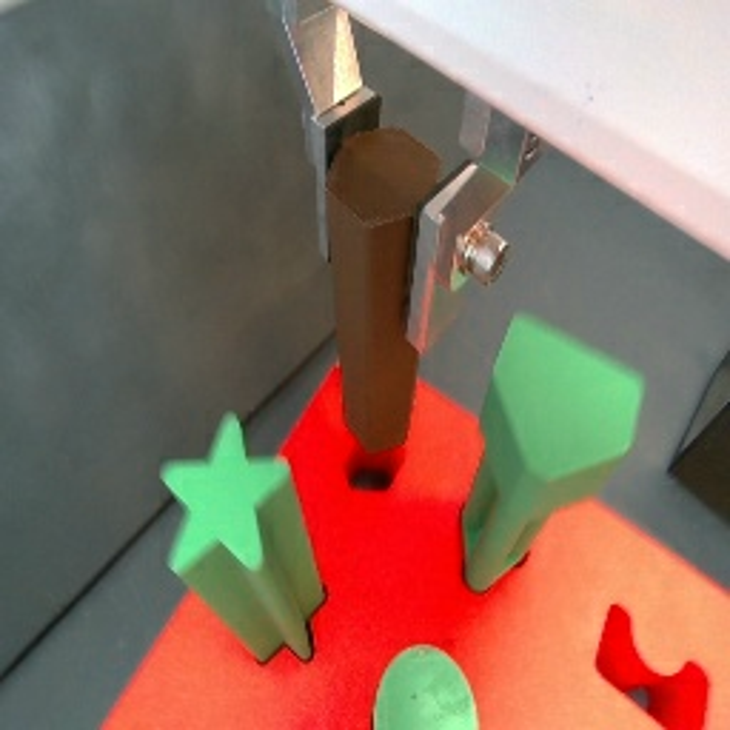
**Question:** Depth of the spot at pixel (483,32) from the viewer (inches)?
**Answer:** 2.9 inches

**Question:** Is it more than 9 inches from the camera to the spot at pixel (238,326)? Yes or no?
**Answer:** yes

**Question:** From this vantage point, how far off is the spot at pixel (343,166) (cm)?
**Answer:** 13.4 centimetres

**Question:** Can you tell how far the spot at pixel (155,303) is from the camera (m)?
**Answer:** 0.263 metres

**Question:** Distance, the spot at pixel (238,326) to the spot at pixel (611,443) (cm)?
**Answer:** 22.6 centimetres

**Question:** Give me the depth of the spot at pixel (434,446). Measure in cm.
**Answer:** 23.6 centimetres

